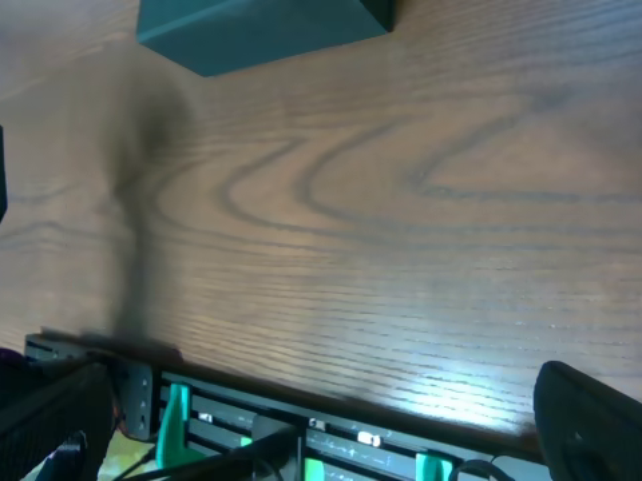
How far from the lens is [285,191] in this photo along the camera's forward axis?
36.6 centimetres

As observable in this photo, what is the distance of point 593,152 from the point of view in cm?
24.0

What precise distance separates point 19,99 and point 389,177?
71.9 centimetres

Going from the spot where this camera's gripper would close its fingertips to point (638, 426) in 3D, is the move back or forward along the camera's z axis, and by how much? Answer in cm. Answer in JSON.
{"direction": "back", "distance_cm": 2.8}

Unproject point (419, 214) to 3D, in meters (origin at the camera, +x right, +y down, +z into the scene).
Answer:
(0.067, -0.018, 0.296)

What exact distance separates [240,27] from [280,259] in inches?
7.26

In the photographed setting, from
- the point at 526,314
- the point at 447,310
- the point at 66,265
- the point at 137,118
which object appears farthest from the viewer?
the point at 66,265

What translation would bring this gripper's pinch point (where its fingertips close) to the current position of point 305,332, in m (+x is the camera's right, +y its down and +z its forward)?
(-0.011, 0.037, 0.246)

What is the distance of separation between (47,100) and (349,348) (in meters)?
0.629

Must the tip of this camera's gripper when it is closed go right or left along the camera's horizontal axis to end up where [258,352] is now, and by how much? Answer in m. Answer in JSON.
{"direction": "left", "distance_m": 0.052}

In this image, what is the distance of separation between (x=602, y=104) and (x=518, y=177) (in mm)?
57

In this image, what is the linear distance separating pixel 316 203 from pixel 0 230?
649mm

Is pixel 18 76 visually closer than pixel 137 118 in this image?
No

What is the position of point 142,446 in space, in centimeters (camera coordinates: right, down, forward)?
(-16.8, 19.4, 40.4)

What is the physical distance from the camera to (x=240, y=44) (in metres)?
0.358

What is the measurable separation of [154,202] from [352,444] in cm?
32.6

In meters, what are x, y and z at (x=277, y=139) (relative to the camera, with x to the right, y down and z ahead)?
(-0.038, -0.088, 0.377)

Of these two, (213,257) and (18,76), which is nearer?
(213,257)

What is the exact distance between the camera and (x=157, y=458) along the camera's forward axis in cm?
37.0

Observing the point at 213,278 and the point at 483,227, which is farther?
the point at 213,278

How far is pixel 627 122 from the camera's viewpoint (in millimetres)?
232

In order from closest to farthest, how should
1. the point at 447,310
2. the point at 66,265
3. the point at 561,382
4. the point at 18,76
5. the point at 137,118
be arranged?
the point at 561,382 < the point at 447,310 < the point at 137,118 < the point at 66,265 < the point at 18,76

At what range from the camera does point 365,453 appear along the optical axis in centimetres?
28.3

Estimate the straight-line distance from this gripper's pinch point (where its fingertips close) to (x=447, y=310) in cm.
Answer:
20.2

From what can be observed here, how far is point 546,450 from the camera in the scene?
0.090 m

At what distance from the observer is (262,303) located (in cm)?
36.9

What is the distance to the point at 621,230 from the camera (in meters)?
0.230
